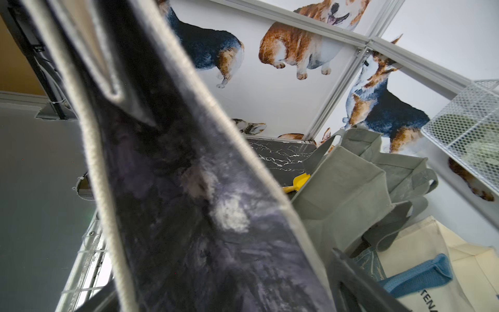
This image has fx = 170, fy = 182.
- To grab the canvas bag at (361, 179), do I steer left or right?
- Going by the photo, right.
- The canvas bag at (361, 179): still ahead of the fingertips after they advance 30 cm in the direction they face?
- no
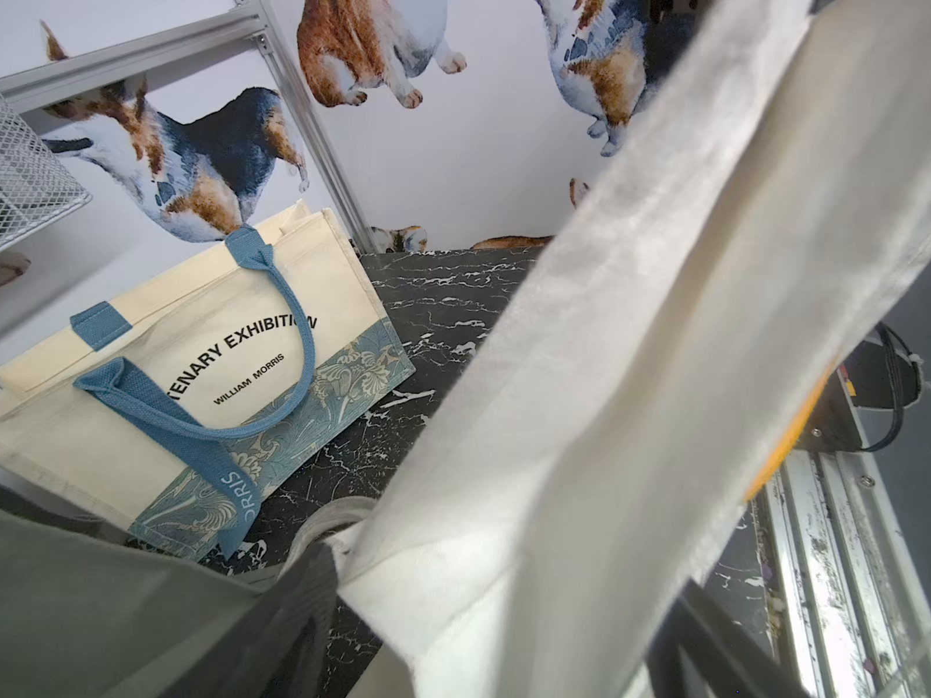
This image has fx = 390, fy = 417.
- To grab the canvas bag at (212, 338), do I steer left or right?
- Going by the photo, left.
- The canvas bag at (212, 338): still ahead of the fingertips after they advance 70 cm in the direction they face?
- no
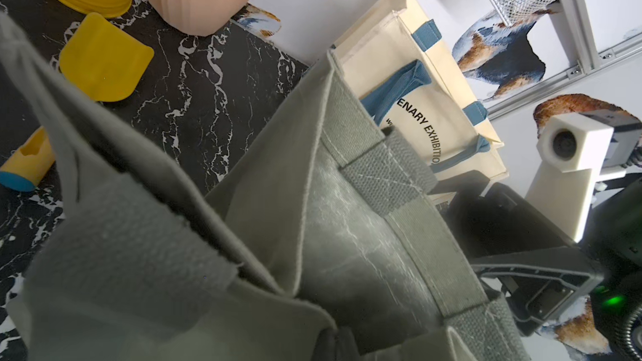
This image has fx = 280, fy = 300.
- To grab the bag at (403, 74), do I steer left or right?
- Going by the photo, right.
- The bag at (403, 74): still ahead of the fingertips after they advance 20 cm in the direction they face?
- yes
